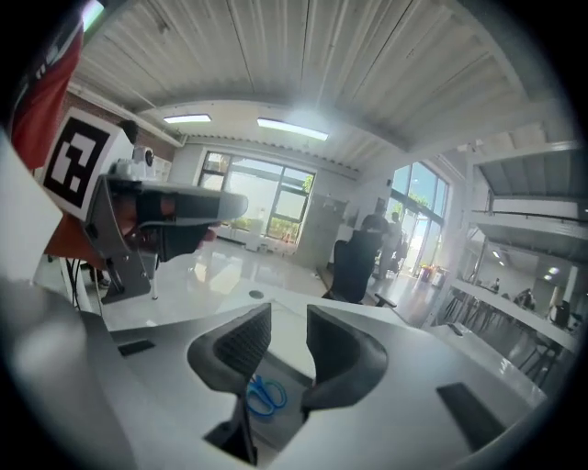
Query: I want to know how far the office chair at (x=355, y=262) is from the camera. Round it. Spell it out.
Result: Four feet
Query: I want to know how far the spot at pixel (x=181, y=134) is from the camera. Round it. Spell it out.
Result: Ten feet
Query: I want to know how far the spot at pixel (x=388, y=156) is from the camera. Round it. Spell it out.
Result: Seven feet
